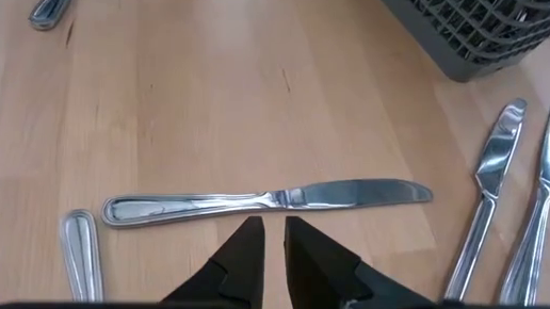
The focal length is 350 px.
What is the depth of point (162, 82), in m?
0.258
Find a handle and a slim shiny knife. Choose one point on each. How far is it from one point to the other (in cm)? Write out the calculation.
Handle: at (459, 279), depth ~ 21.1 cm
Slim shiny knife: at (130, 210), depth ~ 20.9 cm
Difference in the image plane ~ 20.7 cm
Depth difference = 21.1 - 20.9 = 0.2 cm
Straight-line distance = sqrt(difference in the image plane**2 + depth difference**2) = sqrt(20.7**2 + 0.2**2) = 20.7 cm
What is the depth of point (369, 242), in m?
0.218
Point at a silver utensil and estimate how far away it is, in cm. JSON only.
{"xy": [521, 280], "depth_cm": 21.4}
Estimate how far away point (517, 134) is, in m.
0.266
